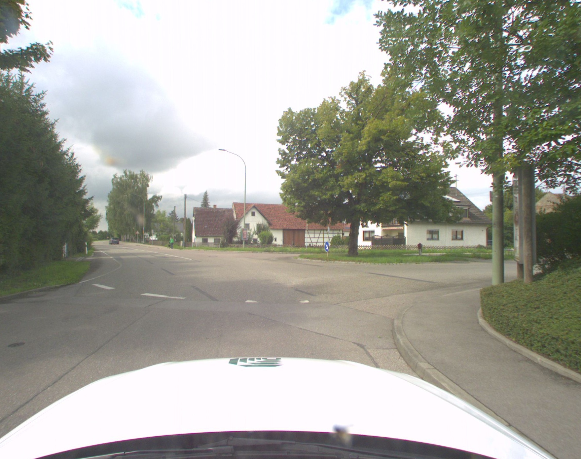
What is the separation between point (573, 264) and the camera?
4.86 m

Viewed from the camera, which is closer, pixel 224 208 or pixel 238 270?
pixel 238 270

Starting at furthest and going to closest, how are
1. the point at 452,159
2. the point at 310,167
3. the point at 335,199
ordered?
the point at 335,199 → the point at 310,167 → the point at 452,159

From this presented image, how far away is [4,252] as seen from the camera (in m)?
9.14

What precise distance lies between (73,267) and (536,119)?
1863cm

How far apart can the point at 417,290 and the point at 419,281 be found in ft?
6.17

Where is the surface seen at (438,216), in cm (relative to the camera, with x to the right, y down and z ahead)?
(889, -77, 2106)

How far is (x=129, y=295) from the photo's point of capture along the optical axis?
811 cm

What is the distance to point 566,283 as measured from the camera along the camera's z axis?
430 cm

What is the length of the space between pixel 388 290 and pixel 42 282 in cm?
1203

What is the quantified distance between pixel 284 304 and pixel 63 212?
37.4ft

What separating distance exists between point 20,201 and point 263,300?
8755 millimetres

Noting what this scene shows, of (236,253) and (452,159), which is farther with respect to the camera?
(236,253)

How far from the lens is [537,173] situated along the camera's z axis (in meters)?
5.86

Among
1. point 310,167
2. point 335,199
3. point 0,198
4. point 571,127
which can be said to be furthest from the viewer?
point 335,199

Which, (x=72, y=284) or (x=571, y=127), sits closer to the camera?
(x=571, y=127)

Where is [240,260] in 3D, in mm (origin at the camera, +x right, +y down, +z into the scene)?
(-3244, 1932, 19963)

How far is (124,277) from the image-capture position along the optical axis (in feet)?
38.1

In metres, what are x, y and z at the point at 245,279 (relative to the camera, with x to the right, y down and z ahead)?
(-1.59, 1.71, 10.91)

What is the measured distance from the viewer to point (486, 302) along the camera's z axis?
4834 millimetres

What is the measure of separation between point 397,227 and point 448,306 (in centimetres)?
3593

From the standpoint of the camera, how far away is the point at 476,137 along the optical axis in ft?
17.5

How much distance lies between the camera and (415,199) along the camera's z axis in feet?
73.6
